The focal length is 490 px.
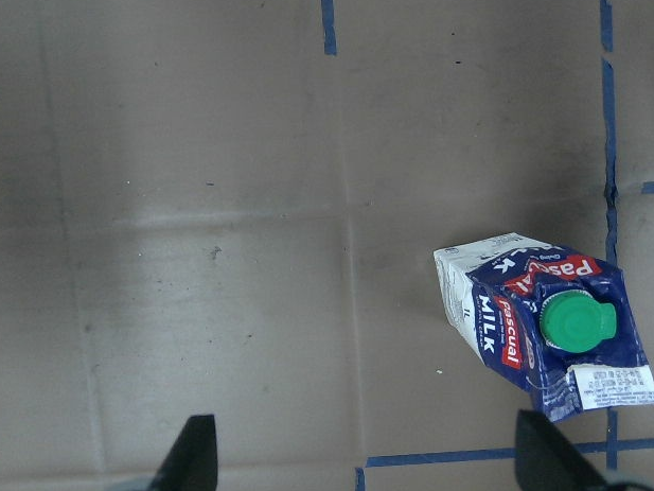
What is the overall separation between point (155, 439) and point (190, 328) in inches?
4.51

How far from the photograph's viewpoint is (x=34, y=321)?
457mm

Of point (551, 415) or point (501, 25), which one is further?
point (501, 25)

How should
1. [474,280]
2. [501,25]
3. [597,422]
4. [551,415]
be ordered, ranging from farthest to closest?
1. [597,422]
2. [501,25]
3. [474,280]
4. [551,415]

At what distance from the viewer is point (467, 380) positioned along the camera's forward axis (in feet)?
1.496

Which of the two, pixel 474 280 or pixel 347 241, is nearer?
pixel 474 280

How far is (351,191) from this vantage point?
440 mm

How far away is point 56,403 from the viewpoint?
465mm

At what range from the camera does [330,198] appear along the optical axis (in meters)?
0.441

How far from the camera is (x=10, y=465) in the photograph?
0.473m

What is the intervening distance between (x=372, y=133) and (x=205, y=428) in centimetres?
34.2

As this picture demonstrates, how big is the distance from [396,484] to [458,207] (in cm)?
26.7

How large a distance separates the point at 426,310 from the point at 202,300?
0.205 meters

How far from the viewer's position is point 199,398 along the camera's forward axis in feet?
1.516

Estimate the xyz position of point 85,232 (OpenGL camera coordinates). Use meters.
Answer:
(-0.219, 0.012, -0.447)

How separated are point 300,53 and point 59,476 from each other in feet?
1.503

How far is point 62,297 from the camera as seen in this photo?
0.454 metres

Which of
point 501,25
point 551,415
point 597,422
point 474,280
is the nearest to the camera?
point 551,415

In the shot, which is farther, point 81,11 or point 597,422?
point 597,422

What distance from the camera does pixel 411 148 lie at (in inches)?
17.13

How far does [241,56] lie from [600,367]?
359mm

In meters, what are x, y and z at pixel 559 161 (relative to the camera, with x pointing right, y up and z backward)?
(0.204, 0.074, -0.434)

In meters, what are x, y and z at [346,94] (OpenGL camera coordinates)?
(0.017, 0.132, -0.431)
